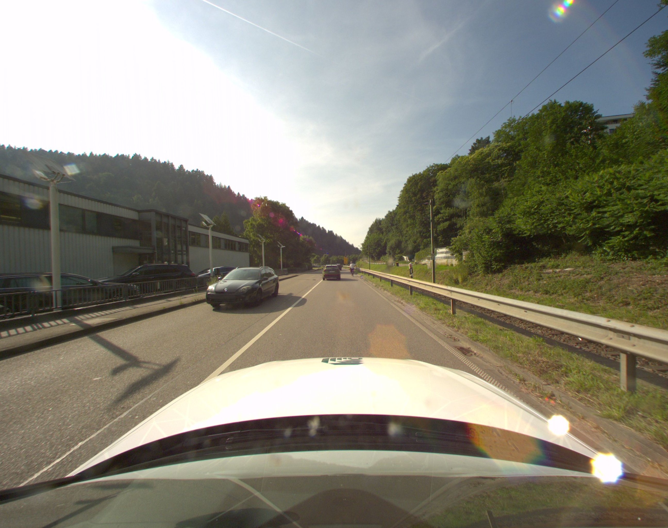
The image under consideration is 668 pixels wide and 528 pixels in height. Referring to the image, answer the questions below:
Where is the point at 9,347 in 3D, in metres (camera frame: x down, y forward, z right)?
(1.49, 4.41, -5.81)

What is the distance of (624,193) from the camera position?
35.9ft

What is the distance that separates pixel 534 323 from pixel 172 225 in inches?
1132

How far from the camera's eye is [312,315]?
7.51 m

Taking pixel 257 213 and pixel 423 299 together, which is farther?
pixel 257 213

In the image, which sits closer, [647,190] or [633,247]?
[647,190]

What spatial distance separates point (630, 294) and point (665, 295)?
1052 mm

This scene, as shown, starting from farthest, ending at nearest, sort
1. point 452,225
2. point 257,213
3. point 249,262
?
point 452,225
point 257,213
point 249,262

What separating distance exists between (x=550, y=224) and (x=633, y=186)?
3756 millimetres

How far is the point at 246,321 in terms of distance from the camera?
684cm

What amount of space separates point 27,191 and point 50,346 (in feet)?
47.9

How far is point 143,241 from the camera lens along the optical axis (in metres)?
24.6

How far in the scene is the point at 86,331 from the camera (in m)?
5.65

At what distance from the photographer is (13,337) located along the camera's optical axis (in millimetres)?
5005

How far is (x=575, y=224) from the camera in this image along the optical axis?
13204 mm

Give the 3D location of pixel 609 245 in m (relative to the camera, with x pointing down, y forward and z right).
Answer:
(-0.83, 11.96, 12.95)

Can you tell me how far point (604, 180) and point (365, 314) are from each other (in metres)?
13.9

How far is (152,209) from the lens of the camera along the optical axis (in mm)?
20340

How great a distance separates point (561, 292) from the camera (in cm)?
1270

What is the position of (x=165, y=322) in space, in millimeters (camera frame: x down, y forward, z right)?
(1603, 6805, -4729)

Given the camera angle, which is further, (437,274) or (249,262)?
(249,262)

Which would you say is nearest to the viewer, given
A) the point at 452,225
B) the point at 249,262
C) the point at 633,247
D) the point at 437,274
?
the point at 633,247

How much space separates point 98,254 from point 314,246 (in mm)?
56916
